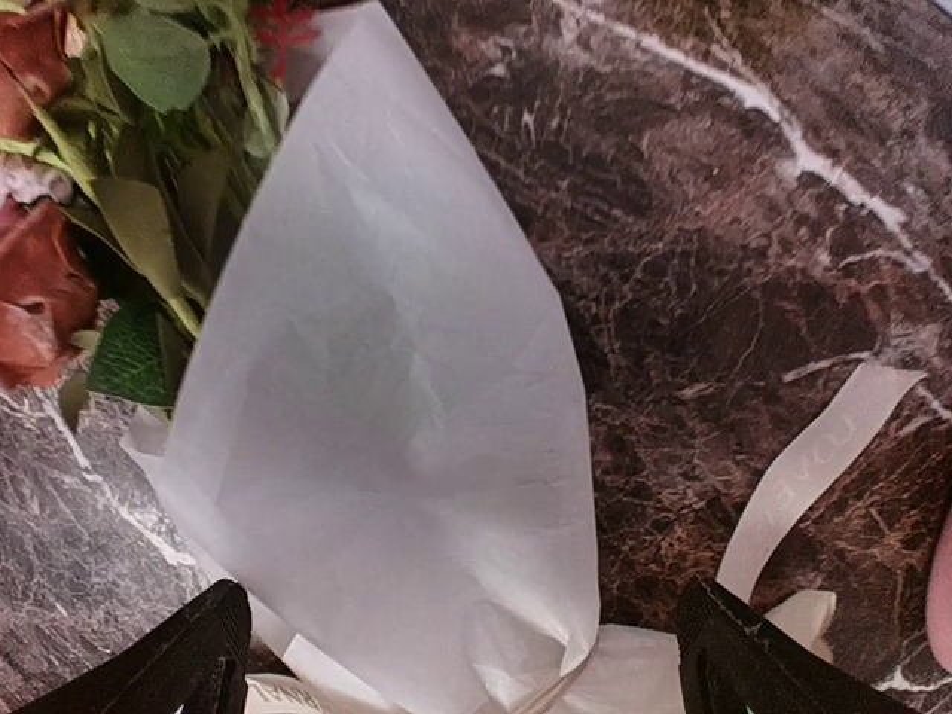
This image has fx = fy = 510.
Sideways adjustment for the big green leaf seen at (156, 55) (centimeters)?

Left by 7.7 cm.

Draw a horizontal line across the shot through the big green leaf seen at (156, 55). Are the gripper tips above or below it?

Below.

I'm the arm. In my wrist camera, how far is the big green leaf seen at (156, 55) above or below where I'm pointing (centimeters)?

Up by 11.4 cm.

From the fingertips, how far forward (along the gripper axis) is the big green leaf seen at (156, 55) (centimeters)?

5.7 cm.

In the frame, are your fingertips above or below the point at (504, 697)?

Above.

